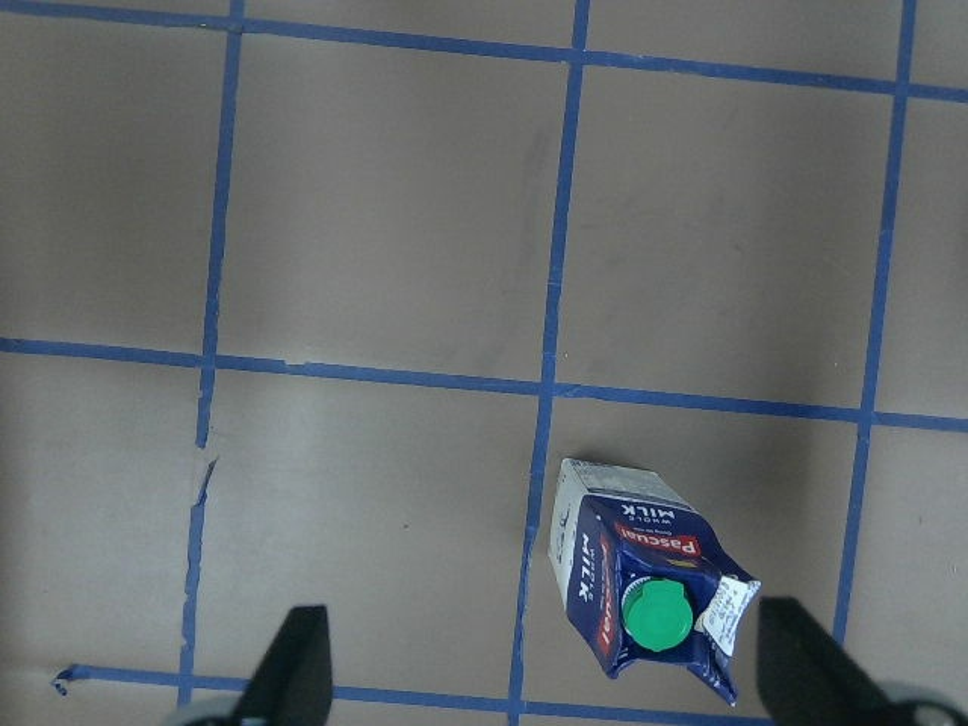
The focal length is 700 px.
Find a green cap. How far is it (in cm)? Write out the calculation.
Pixel: (657, 613)
Opposite edges: (645, 579), (668, 648)
Size in the image = sqrt((668 - 645)^2 + (648 - 579)^2) = 73 px
Actual size ≈ 3.5 cm
Distance from the camera = focal length * actual size / size in the image = 700 * 3.5 / 73 = 33.6 cm
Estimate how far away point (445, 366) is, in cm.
51.0
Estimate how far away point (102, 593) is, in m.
0.513
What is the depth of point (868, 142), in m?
0.508
